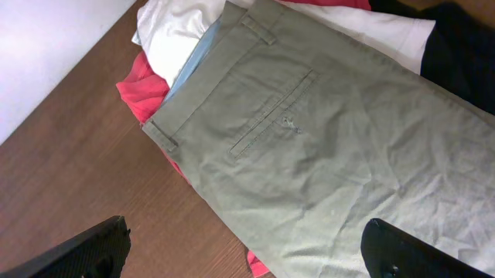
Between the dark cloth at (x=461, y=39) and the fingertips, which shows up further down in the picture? The fingertips are further down in the picture.
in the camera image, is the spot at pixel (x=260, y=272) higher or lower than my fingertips The spot at pixel (x=260, y=272) is lower in the camera image.
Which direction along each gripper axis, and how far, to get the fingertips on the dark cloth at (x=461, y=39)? Shift 24.1 cm right, 5.6 cm up and 22.9 cm forward.
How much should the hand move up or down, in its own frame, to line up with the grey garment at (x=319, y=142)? Move the gripper 4.4 cm down.
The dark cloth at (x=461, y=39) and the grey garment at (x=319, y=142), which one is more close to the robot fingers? The grey garment, it's closer.
